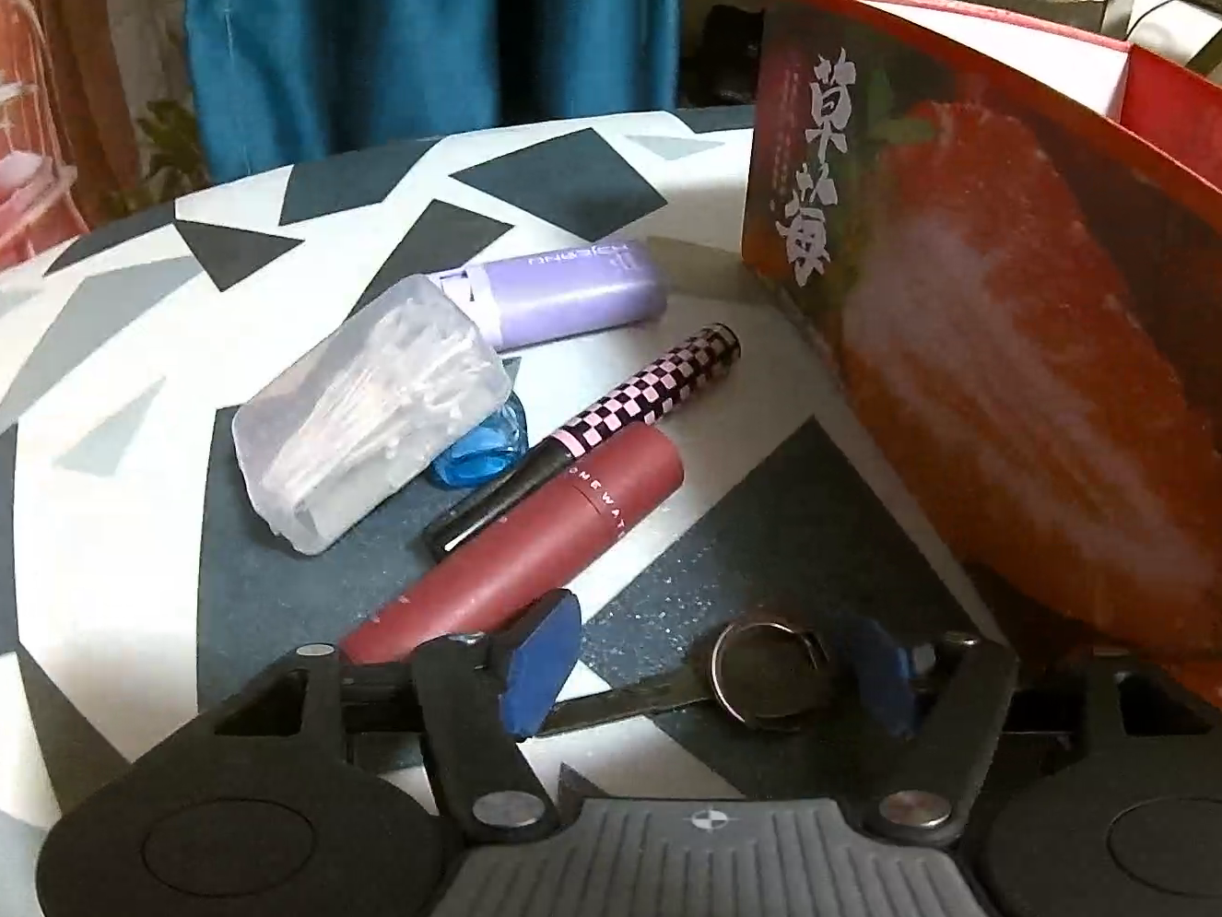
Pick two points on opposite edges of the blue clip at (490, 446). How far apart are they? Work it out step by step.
Actual size ≈ 3.3 cm
Edges: (445, 489), (525, 415)
Size in the image = sqrt((525 - 445)^2 + (489 - 415)^2) = 109 px
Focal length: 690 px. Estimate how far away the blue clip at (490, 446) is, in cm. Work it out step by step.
Distance = focal length * actual size / size in the image = 690 * 3.3 / 109 = 20.9 cm
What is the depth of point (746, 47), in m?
0.872
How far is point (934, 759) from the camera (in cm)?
6.8
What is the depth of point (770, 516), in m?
0.201
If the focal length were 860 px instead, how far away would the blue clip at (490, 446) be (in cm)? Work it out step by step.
Distance = focal length * actual size / size in the image = 860 * 3.3 / 109 = 26.0 cm
